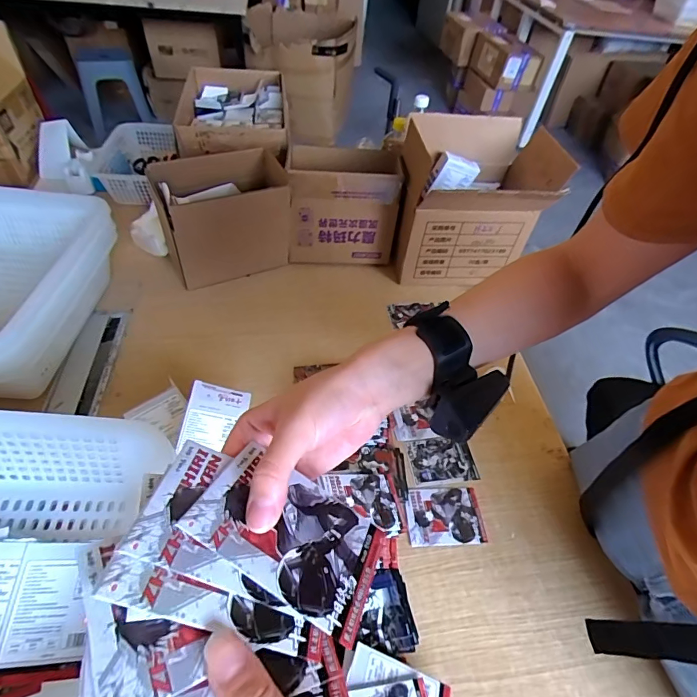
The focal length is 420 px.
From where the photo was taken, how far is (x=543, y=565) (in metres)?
0.538

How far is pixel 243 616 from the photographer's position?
0.194 m

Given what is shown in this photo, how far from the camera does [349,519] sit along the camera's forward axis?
25.8 centimetres

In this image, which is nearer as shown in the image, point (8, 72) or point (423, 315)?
point (423, 315)

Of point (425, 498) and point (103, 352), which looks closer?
point (425, 498)

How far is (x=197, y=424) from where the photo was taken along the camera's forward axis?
1.775ft

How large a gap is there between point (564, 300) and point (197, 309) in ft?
2.039

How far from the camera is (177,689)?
0.169m

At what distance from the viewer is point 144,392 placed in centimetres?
65.9

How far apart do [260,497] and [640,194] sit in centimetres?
27.8

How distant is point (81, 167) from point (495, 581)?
3.831 feet

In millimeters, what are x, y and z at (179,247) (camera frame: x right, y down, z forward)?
(-292, -175, 717)

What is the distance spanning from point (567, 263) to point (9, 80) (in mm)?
1421

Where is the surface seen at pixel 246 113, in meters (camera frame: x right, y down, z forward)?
(-0.237, -0.546, 0.967)

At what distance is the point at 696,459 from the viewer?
342 millimetres

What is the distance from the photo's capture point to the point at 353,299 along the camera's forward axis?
0.827 metres

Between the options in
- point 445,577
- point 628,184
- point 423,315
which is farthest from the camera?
point 445,577

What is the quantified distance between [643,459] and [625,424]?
4.39 inches

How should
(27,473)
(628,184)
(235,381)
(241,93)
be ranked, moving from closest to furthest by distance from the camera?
(628,184), (27,473), (235,381), (241,93)

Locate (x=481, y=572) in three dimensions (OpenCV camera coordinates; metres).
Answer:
(0.168, 0.283, 0.526)

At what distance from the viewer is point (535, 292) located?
338 millimetres

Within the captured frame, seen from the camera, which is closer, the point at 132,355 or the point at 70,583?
the point at 70,583

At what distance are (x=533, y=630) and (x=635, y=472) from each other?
0.231 metres
